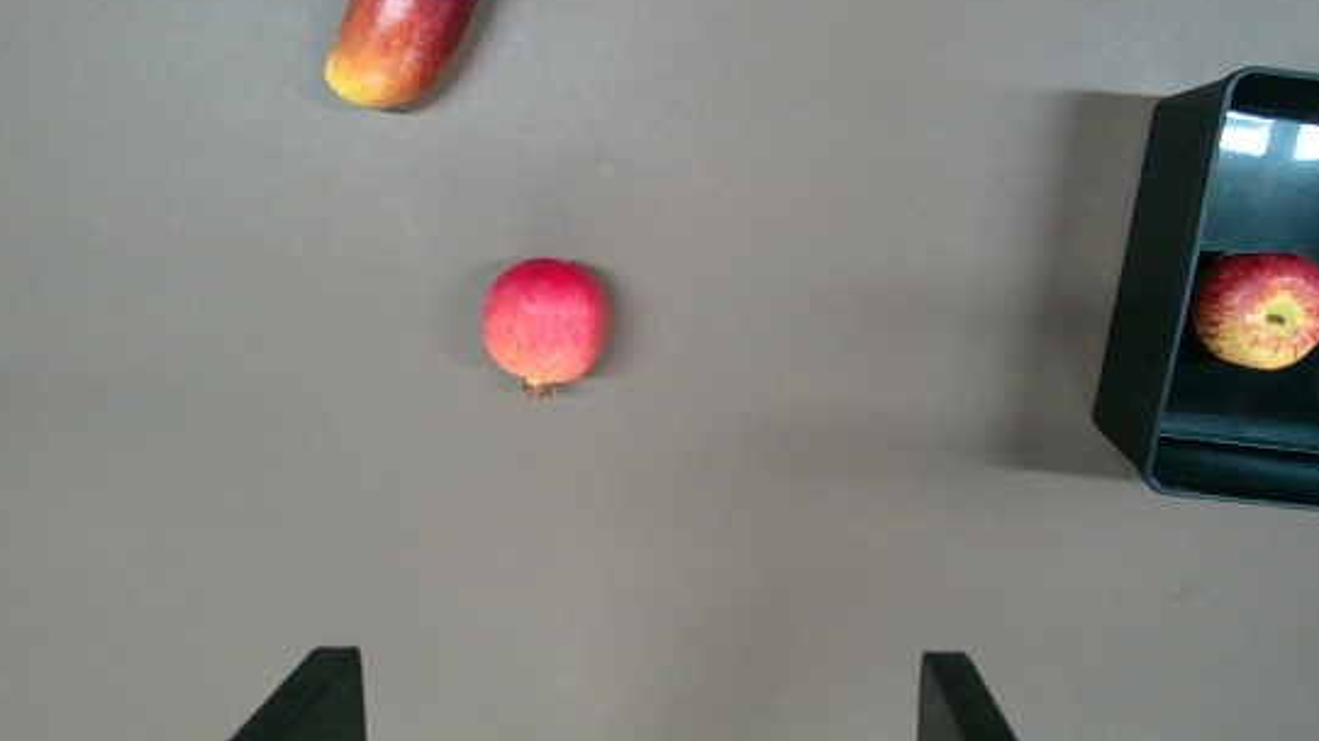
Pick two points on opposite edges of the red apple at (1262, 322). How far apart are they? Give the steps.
True size: about 6.9 cm
Edges: (1262, 254), (1262, 369)
Size in pixels = 369 - 254 = 115 px
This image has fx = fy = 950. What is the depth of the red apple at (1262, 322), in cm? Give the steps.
Depth = focal length * true size / size in pixels = 950 * 6.9 / 115 = 57.0 cm
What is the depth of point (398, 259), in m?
0.624
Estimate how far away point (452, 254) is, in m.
0.623
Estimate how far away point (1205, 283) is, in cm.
58.1
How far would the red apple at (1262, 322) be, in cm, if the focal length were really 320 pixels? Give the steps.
Depth = focal length * true size / size in pixels = 320 * 6.9 / 115 = 19.2 cm
